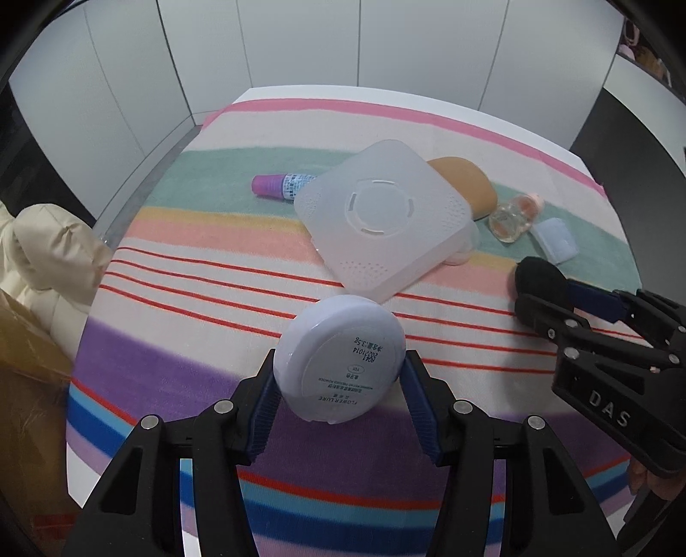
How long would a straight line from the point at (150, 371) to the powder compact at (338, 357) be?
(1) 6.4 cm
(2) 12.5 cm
(2)

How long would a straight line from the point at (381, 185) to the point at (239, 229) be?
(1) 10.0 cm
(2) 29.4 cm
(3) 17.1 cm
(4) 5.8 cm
(1)

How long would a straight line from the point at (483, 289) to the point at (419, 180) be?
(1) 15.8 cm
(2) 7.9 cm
(2)

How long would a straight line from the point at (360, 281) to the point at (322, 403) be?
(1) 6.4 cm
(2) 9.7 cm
(1)

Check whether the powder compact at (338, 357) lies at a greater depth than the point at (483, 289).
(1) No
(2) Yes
(1)

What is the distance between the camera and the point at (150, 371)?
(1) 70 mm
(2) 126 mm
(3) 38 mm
(2)

